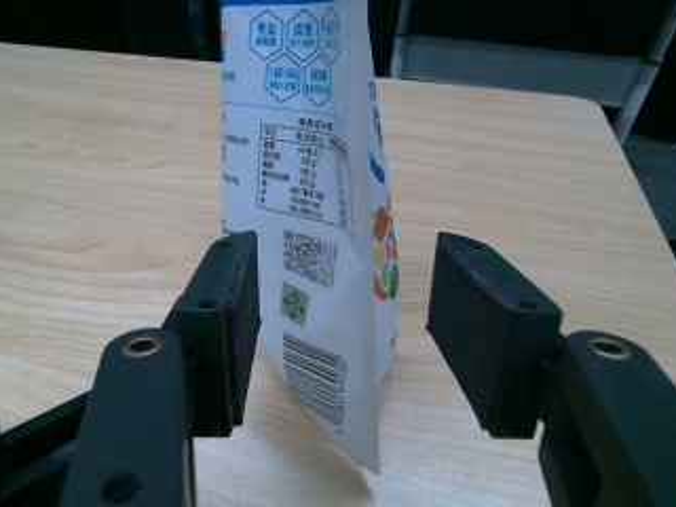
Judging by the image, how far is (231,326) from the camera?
73 mm

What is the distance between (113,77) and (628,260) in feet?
1.657

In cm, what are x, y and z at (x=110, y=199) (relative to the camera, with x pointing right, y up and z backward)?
(-15.5, 3.7, -30.3)

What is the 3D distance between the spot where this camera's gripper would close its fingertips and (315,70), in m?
0.059

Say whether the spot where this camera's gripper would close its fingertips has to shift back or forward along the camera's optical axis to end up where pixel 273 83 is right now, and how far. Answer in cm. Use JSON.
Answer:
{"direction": "forward", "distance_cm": 2.4}

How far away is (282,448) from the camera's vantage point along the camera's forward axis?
17.5 centimetres

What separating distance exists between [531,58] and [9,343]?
5.313 ft

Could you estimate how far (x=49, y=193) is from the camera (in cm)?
30.7

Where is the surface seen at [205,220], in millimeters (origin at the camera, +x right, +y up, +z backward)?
(-84, 21, -288)

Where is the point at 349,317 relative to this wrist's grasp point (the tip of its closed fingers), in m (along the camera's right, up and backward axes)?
(0.002, -0.012, -0.023)

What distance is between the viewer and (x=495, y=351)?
7.8 cm

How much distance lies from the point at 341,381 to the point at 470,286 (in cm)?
7.1

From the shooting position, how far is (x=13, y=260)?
0.252 meters

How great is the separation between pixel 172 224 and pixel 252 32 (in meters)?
0.174

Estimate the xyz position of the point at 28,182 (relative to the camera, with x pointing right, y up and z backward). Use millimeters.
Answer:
(-225, 51, -317)

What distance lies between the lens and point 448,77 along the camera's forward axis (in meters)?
1.581

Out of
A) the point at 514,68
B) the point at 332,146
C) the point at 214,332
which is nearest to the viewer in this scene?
the point at 214,332

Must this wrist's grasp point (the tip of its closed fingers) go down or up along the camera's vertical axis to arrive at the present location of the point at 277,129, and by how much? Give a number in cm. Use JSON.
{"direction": "up", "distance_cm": 4.4}

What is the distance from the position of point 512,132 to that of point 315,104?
31.5 centimetres

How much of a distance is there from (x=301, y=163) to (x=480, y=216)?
193mm

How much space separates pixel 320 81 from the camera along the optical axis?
0.417 ft

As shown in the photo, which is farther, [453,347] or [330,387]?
[330,387]

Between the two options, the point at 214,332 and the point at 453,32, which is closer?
the point at 214,332

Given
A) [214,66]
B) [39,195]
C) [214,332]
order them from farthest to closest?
[214,66], [39,195], [214,332]

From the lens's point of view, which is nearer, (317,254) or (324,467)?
(317,254)

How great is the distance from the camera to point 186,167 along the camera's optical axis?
13.35 inches

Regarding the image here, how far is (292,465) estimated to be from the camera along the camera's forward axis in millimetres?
170
